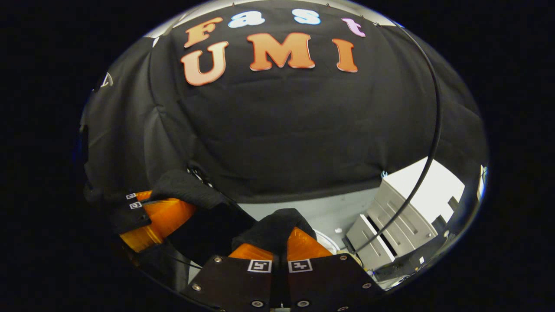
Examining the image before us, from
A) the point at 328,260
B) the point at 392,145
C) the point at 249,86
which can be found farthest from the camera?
the point at 392,145

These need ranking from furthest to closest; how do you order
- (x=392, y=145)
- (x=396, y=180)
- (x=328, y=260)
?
(x=392, y=145), (x=396, y=180), (x=328, y=260)

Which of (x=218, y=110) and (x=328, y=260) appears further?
(x=218, y=110)

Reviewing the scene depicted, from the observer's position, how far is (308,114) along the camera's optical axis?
2.735 feet

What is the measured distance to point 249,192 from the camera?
1.17 meters

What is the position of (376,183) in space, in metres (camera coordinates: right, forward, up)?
(0.971, 1.120, -0.276)

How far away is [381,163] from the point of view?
111.0 centimetres

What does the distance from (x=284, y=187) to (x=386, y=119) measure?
3.645 ft

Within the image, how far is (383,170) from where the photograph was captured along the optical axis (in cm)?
116.2

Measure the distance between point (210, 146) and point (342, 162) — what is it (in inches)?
40.74

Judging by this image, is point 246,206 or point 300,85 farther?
point 246,206

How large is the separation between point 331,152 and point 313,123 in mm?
306

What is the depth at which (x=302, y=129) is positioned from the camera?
0.89 meters

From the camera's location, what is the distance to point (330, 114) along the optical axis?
0.84 meters

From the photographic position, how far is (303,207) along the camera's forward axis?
3.352ft

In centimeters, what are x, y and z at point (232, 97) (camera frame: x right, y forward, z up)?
(-28.0, 73.1, 42.1)

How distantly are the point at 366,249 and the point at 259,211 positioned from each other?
33.51 inches

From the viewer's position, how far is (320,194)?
111.7cm

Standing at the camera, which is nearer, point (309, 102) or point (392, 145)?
point (309, 102)

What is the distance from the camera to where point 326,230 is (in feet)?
2.60

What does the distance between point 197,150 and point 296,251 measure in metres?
1.06

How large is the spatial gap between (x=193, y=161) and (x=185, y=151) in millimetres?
119

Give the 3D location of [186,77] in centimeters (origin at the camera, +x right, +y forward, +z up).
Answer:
(-59.0, 59.0, 59.5)
